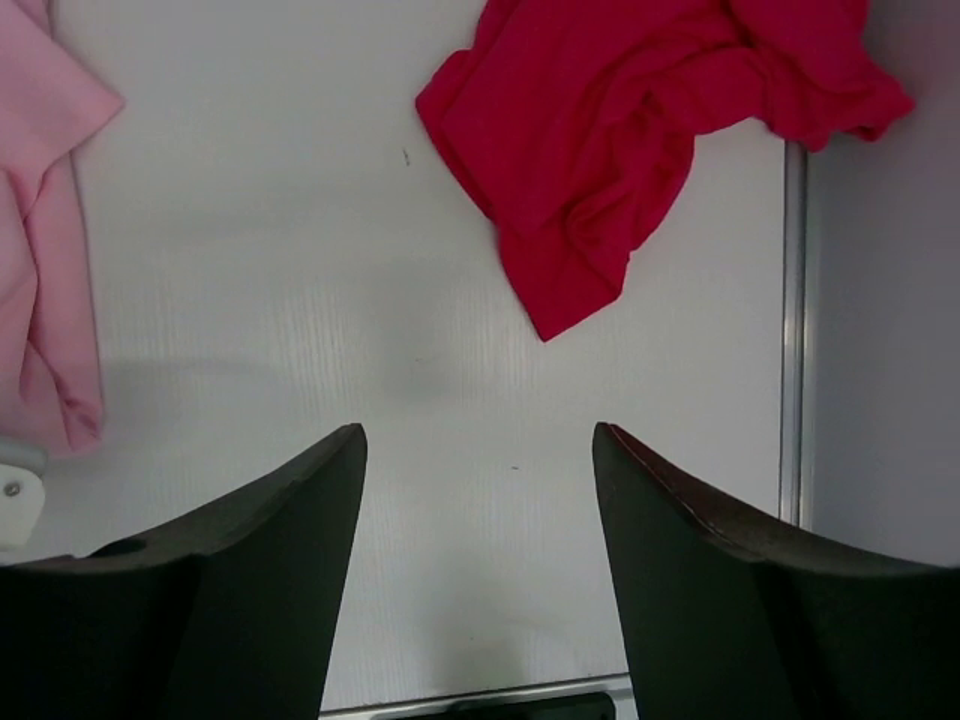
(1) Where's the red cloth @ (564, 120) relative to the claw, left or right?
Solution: right
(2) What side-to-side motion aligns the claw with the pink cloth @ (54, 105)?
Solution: 27.0 cm to the left
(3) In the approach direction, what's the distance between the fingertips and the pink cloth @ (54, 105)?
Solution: approx. 28.1 cm
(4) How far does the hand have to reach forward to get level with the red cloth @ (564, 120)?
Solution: approx. 28.4 cm
